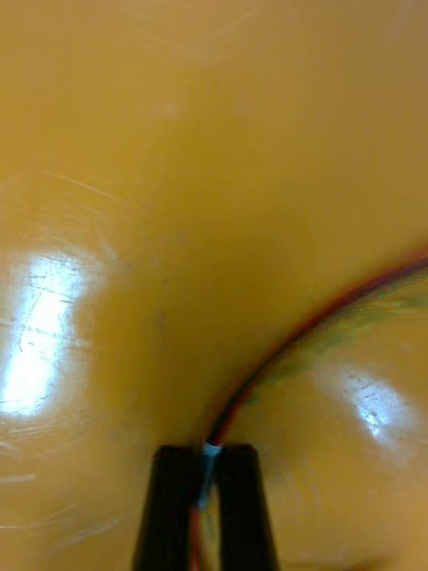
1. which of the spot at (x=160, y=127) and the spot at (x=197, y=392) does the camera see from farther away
spot at (x=197, y=392)
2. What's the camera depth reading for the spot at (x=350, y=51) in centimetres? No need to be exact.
6
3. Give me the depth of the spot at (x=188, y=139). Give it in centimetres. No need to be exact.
7
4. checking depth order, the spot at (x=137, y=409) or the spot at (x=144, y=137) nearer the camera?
spot at (x=144, y=137)
